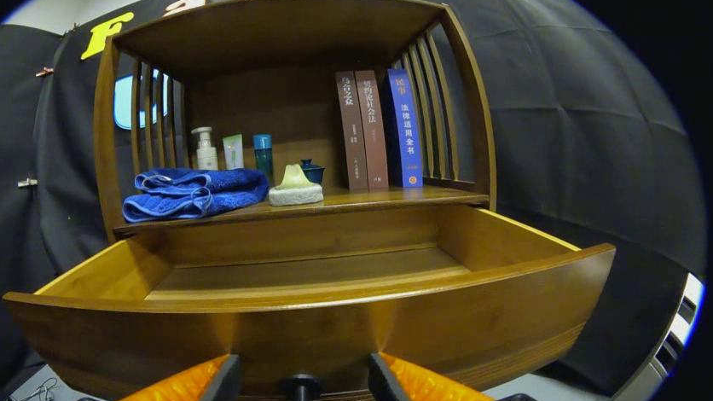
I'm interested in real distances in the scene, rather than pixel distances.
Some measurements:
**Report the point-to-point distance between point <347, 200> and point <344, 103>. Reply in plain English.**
I get 244 millimeters.

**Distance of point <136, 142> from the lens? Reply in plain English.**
353 millimeters or so.

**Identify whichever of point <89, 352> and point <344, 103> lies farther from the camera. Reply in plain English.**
Point <344, 103>.

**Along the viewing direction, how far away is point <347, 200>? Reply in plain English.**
Depth: 373 millimeters.

